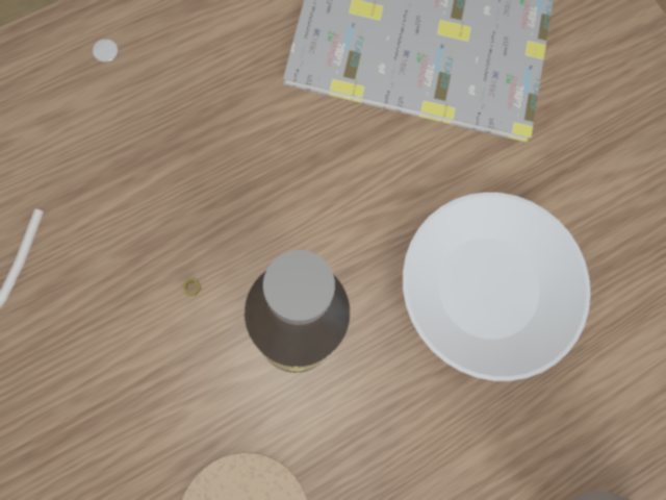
depth of the point at (537, 328)	49.1 cm
far object the plate seen at (496, 286) vs the bottle seen at (297, 302)	The plate
the point at (311, 63) distance from viewpoint	52.7 cm
depth reading for the coin seen at (105, 50)	52.6 cm
distance camera to the point at (141, 57)	52.9 cm
the point at (57, 132) depth	51.0 cm
the point at (534, 300) z-depth	50.0 cm
